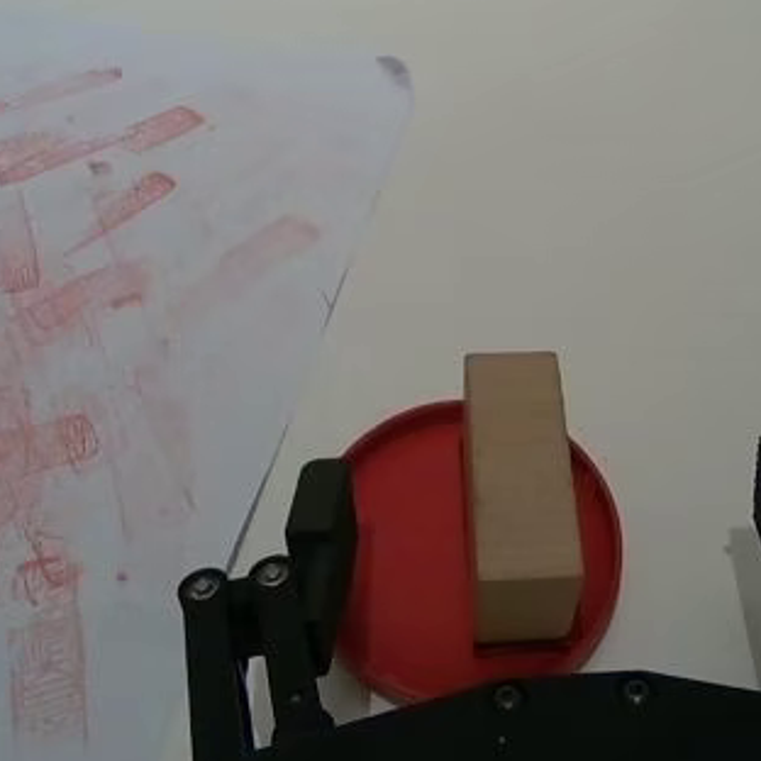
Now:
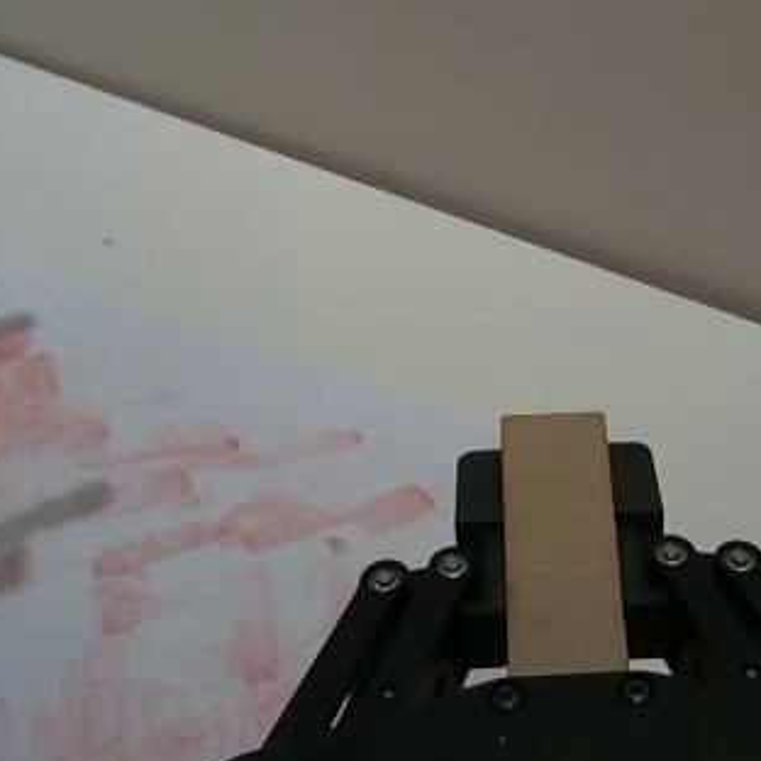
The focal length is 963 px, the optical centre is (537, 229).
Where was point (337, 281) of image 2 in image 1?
out of view
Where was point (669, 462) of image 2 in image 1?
[450, 54]
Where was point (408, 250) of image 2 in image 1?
out of view
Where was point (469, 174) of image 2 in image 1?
out of view
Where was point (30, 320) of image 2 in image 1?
out of view
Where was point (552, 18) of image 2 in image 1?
out of view
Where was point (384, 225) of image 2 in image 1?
out of view
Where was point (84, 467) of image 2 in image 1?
out of view
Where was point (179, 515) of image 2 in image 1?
out of view
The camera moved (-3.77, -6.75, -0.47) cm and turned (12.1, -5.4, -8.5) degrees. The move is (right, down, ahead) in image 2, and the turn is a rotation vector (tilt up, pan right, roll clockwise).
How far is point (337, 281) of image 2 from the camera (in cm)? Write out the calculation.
Match in image 1: out of view, so can't triangulate
Depth by eye ~ 35.9 cm
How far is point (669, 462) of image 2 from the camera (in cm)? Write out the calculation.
Match in image 1: (450, 54)
Lens distortion: small
Without the rotation = (450, 54) rotated by (-12.1, 5.4, 8.5) degrees = (553, 255)
Shift in y = 255 - 462 = -207 px
Pixels from centre = 255 - 229 = 26 px
Depth = (focal length * move down - pixels from centre * move ahead) / shift = (963 * (-6.75) - 26 * (-0.47)) / (-207) = (-6500.25 - (-12.22)) / (-207) = -6488.03 / (-207) = 31.3 cm
